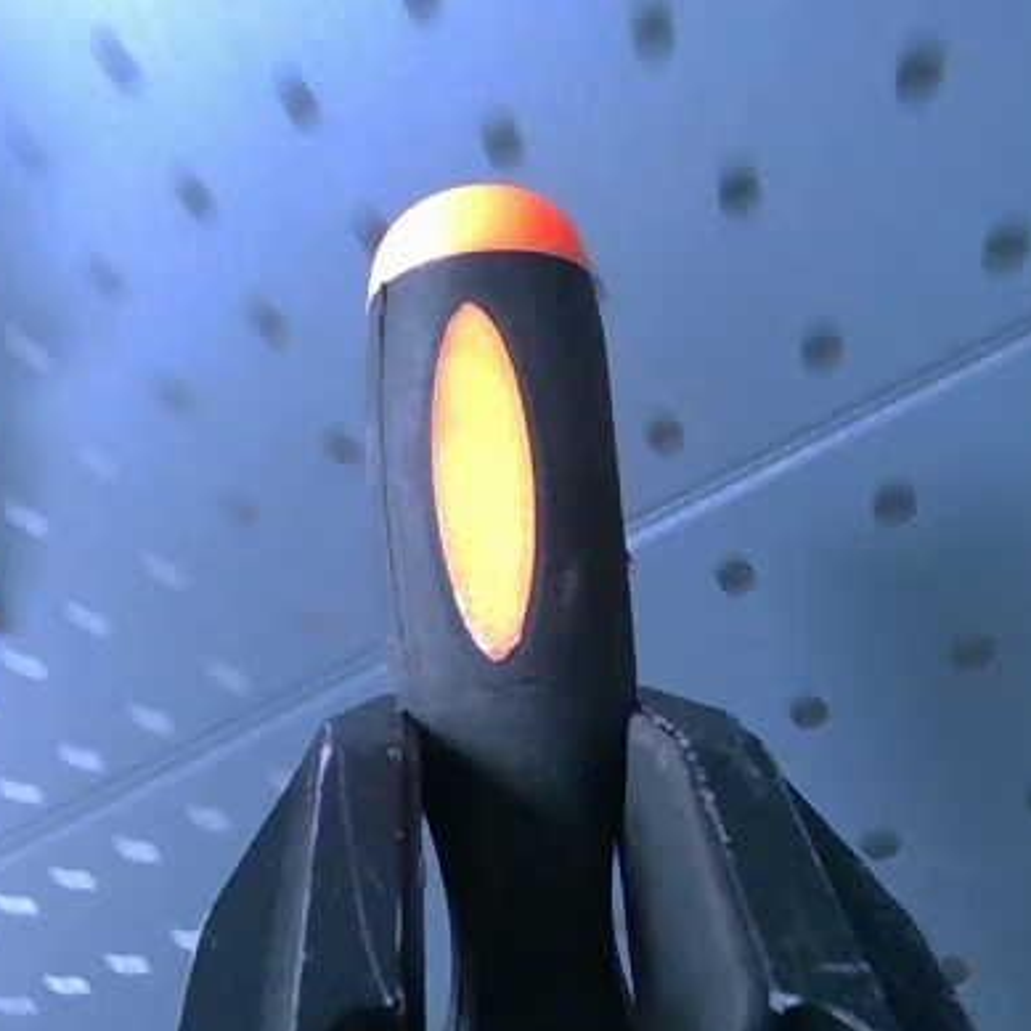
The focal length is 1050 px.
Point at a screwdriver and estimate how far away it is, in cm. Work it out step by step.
Location: (496, 637)
Endpoints: (404, 709), (634, 688)
Size in pixels = sqrt((634 - 404)^2 + (709 - 688)^2) = 231 px
Actual size ≈ 2.0 cm
Distance = focal length * actual size / size in pixels = 1050 * 2.0 / 231 = 9.1 cm
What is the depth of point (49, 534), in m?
0.209
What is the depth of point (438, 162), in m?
0.151
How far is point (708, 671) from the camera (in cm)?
16.1
